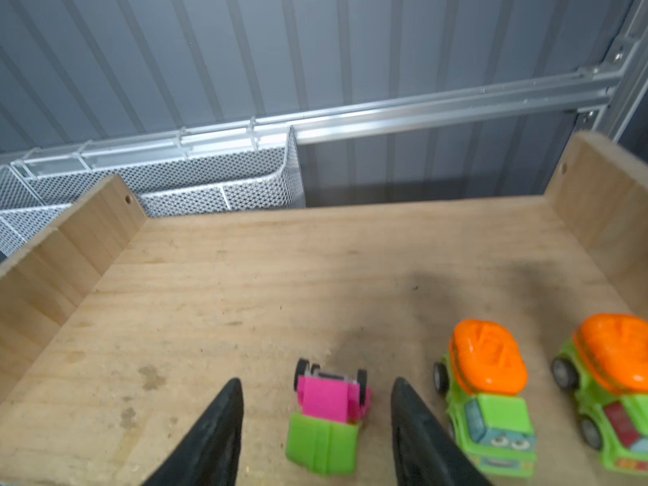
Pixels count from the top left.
fingertips to the green toy vehicle at [481, 375] along approach axis (inches): 0.4
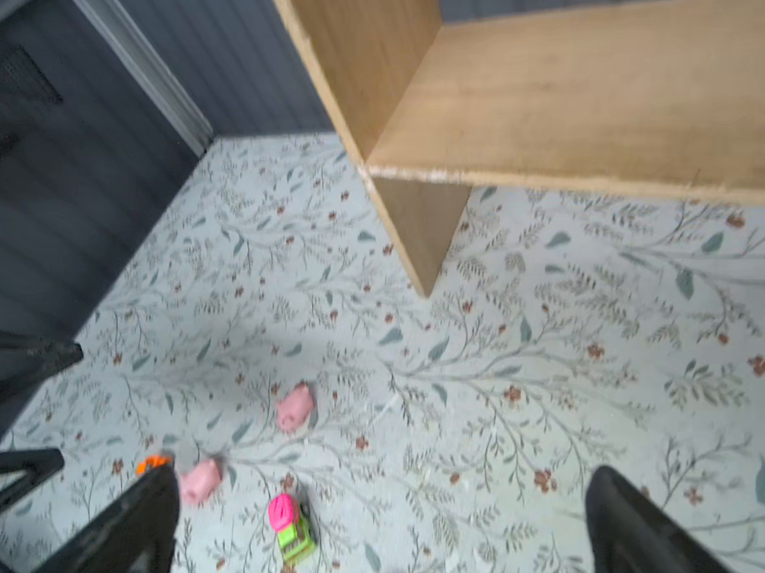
fingertips to the pink toy at [296, 405] along approach axis (inches): 11.3
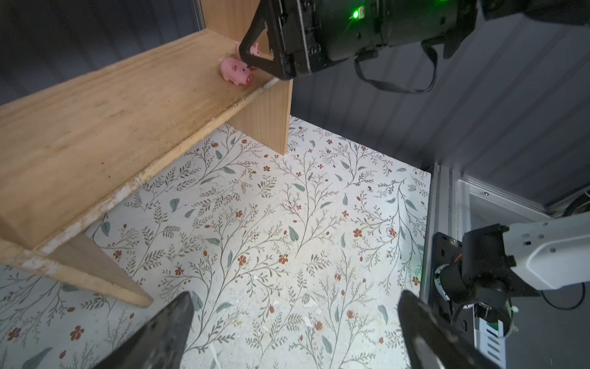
fingertips to the pink pig at [236, 73] along approach axis (inches): 10.6
